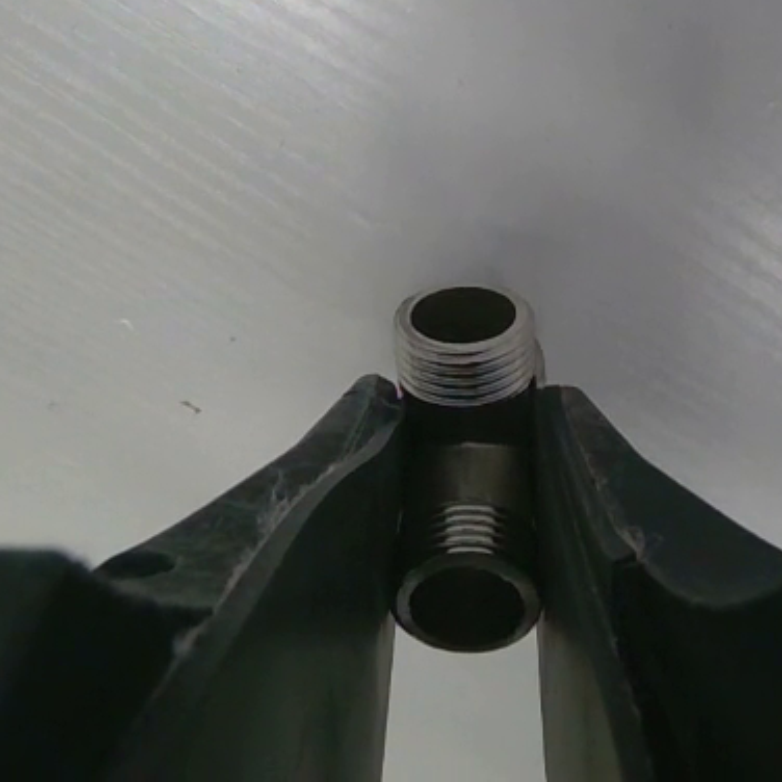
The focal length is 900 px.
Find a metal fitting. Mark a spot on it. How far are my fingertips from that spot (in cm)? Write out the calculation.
Where the fingertips would meet: at (468, 389), depth ≈ 14.9 cm
Metal fitting: at (462, 325), depth ≈ 13.3 cm
Forward = object depth - fingertip depth = 13.3 - 14.9 = -1.6 cm
Right of the fingertips ≈ -0.1 cm
Down from the fingertips ≈ -1.1 cm
Distance = √(forward² + right² + down²) = √((-1.6)² + (-0.1)² + (-1.1)²) = 1.9 cm
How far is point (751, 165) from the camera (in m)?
0.140
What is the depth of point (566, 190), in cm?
14.4
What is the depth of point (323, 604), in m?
0.070
